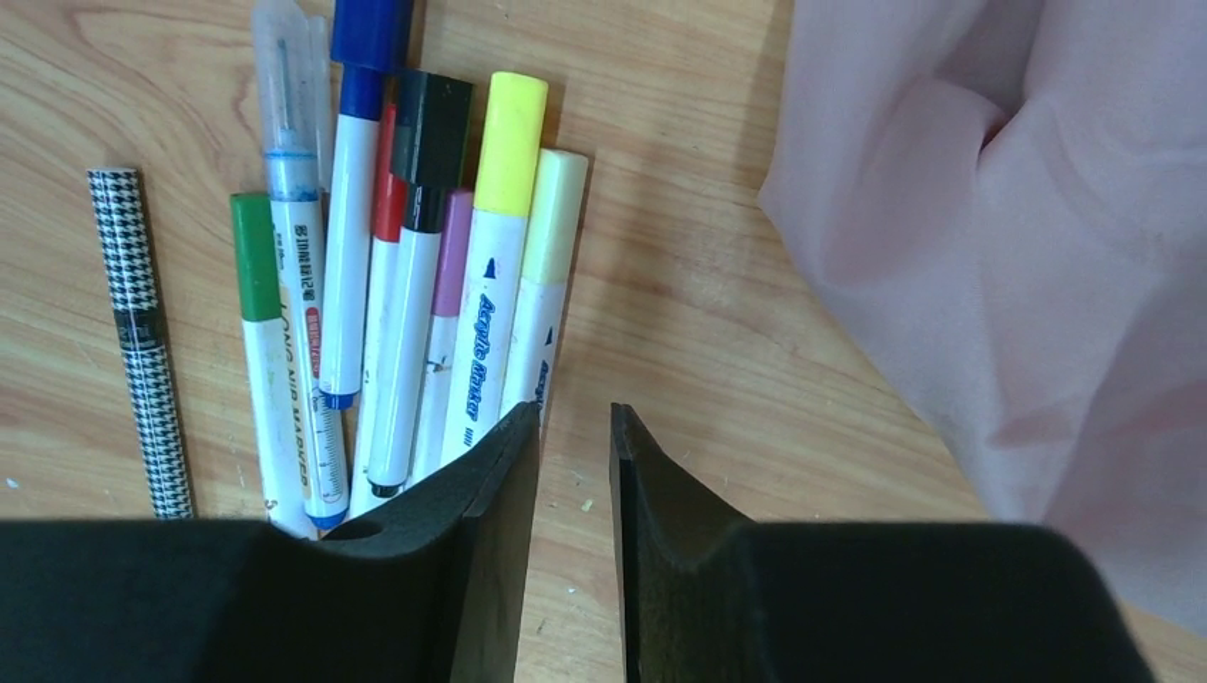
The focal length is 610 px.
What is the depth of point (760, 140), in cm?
14.3
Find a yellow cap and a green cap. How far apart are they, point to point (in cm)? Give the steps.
Yellow cap: at (513, 124), depth ≈ 13.4 cm
Green cap: at (249, 205), depth ≈ 14.5 cm
Gap across the image ≈ 6.6 cm
Depth gap = 14.5 − 13.4 = 1.1 cm
Distance = √(gap across the image² + depth gap²) = √(6.6² + 1.1²) = 6.7 cm
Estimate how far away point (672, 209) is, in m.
0.149
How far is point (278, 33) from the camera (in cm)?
13.4
